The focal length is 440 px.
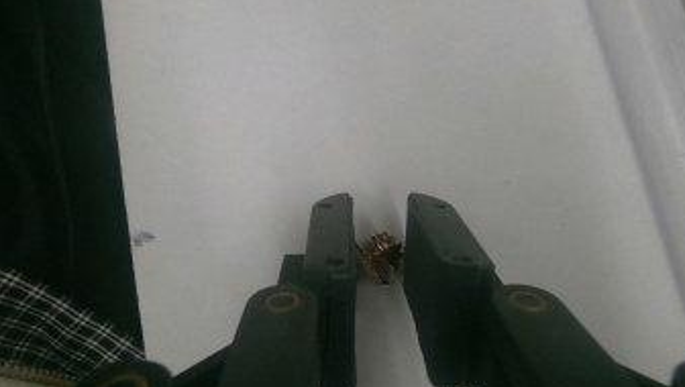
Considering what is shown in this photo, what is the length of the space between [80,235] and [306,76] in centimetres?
9.5

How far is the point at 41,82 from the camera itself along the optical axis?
160 mm

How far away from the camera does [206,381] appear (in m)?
0.063

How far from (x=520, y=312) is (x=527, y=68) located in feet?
0.271

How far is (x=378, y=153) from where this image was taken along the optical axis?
118mm

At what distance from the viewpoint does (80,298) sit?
14.2 centimetres

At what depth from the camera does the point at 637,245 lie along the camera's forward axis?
11.6 cm

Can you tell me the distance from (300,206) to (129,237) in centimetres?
4.5

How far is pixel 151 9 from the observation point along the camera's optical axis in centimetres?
12.4

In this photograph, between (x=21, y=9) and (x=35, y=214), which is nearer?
(x=35, y=214)

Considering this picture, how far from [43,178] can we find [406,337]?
0.129m

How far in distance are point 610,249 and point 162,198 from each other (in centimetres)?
11.7

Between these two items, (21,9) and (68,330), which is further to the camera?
(21,9)

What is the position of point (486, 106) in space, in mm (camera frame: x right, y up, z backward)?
(39, 23, -121)

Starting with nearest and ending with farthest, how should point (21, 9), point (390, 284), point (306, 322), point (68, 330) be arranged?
point (306, 322), point (390, 284), point (68, 330), point (21, 9)

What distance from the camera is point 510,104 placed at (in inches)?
4.78

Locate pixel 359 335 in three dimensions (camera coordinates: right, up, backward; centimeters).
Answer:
(0.4, -3.6, -11.1)

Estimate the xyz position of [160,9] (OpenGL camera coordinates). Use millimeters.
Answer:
(-51, 52, -124)

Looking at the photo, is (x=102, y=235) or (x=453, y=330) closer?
(x=453, y=330)

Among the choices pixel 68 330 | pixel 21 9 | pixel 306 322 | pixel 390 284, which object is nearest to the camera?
pixel 306 322

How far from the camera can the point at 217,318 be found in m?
0.109

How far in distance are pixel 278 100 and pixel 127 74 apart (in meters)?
0.042

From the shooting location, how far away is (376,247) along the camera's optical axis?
105mm
